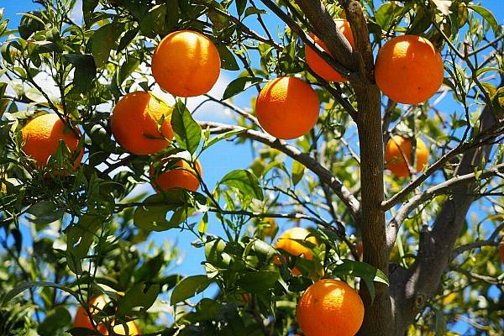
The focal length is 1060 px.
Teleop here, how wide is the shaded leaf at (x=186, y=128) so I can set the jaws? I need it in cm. about 2.9 centimetres
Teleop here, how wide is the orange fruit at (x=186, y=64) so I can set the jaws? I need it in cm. about 7.4 centimetres
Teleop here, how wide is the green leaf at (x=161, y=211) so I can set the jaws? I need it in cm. about 4.4 centimetres
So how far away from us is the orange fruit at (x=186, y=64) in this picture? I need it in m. about 1.144 metres
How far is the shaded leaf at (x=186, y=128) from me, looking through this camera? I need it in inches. about 47.4 inches
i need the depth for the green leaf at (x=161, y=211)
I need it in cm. about 127.6 centimetres
